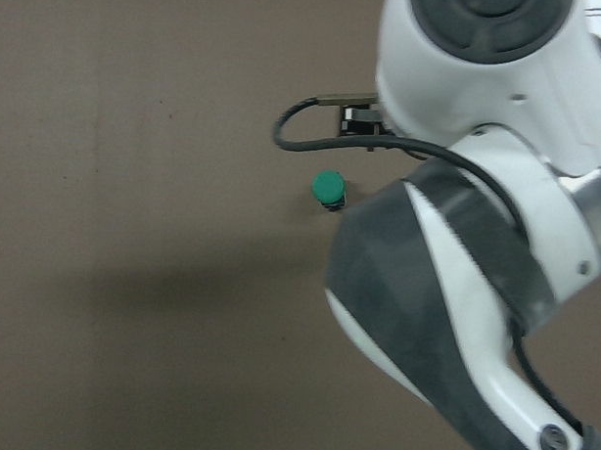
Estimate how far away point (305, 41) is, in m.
0.874
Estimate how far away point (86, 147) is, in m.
0.848
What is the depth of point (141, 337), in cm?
83.8
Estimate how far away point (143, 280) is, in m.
0.842
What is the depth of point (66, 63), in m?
0.857
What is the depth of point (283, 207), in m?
0.849
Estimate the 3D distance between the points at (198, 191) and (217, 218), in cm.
4.3
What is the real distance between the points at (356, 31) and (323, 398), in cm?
46.9
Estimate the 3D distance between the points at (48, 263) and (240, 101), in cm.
31.4
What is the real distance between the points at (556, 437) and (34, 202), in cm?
77.1
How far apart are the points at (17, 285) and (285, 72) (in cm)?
42.8
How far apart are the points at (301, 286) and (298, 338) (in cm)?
6.6
